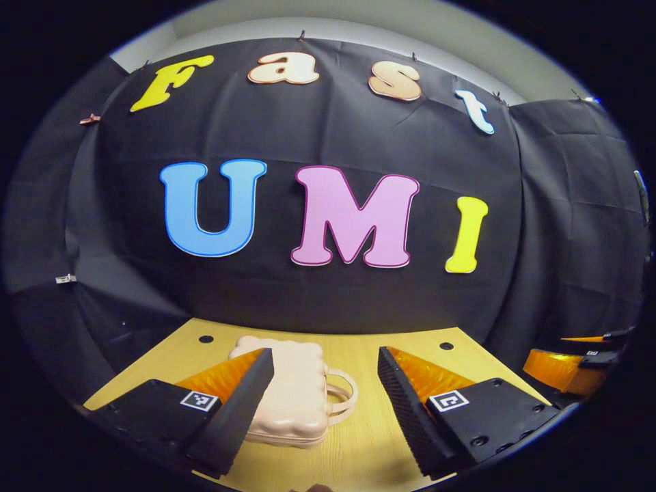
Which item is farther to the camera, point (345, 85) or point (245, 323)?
point (245, 323)

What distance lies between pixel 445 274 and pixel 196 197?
85.0 cm

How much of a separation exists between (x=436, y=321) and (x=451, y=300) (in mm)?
112

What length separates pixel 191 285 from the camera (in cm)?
60.9

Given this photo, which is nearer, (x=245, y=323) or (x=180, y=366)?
(x=180, y=366)

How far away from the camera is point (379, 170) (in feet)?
1.94

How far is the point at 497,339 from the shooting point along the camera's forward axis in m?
0.76

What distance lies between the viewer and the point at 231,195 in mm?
555

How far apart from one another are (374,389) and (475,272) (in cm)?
59.0

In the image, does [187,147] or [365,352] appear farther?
[365,352]

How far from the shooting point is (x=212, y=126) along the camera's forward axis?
0.51 meters

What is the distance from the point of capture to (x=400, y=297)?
685 millimetres

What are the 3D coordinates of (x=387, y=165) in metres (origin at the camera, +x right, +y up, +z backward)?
(0.177, 0.273, -0.591)

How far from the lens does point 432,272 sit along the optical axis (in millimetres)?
672

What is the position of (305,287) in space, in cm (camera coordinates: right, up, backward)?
(-6.8, -14.3, -65.1)

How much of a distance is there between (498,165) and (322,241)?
2.559 feet

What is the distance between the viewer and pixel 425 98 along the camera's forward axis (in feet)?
1.79

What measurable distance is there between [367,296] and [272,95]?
793 millimetres

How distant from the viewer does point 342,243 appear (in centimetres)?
61.9

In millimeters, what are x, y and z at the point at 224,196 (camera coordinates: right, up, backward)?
(-291, 160, -554)

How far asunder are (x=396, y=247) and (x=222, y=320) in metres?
0.65
